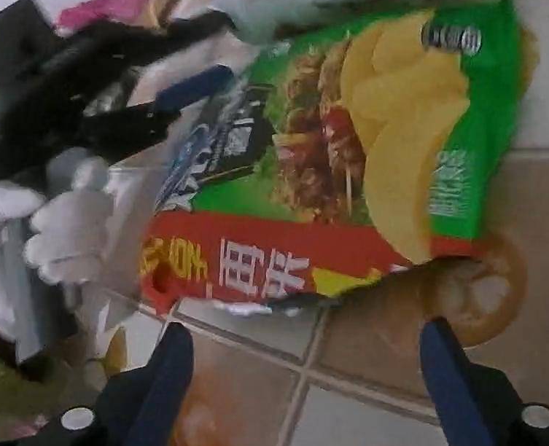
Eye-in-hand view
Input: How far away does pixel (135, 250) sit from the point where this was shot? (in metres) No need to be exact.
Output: 0.30 m
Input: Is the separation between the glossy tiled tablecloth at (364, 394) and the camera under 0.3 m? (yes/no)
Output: yes
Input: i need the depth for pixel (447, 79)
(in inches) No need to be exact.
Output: 6 in
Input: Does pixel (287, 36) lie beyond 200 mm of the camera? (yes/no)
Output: yes
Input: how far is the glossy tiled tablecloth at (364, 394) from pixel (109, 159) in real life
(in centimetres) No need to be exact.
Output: 24 cm
